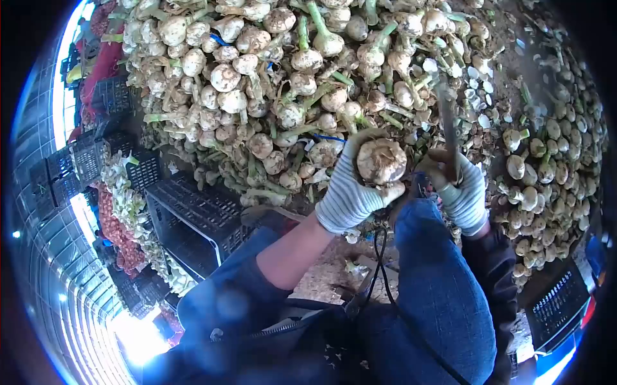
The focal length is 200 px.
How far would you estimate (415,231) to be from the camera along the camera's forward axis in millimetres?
325

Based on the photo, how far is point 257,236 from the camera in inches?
21.43

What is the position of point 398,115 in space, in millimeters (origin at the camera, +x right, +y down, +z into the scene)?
(196, -195, 403)

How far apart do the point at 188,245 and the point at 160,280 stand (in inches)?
73.41

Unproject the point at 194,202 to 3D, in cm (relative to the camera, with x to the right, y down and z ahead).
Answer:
(-41.8, 1.4, 59.7)

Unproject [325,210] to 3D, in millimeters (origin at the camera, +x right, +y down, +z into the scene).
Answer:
(14, 15, 258)

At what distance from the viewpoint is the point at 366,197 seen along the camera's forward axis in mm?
223

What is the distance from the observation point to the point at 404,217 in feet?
1.269

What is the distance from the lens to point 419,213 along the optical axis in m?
0.352

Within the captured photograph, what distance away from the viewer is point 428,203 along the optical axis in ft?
1.205

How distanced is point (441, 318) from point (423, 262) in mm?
114

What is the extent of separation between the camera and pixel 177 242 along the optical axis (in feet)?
2.370

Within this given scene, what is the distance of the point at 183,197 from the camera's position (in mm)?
607

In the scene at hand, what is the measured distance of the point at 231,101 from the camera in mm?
295

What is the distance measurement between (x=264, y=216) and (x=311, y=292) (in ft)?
1.480

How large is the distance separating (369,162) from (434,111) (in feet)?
0.995
